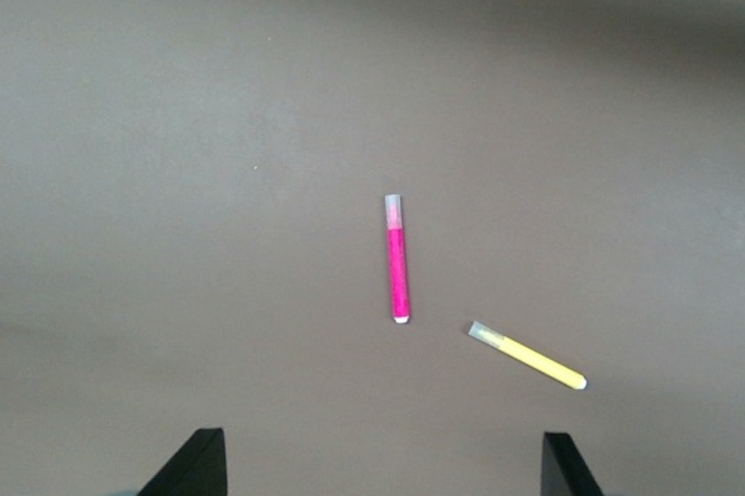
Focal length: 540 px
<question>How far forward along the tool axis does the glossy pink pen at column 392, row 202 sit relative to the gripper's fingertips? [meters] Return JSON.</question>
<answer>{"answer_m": 0.402}</answer>
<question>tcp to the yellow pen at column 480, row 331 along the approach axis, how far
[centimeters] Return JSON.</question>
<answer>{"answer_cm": 39.0}</answer>
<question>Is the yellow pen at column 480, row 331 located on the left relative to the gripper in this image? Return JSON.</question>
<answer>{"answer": false}</answer>
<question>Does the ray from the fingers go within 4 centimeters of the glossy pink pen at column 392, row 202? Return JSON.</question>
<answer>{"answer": false}</answer>
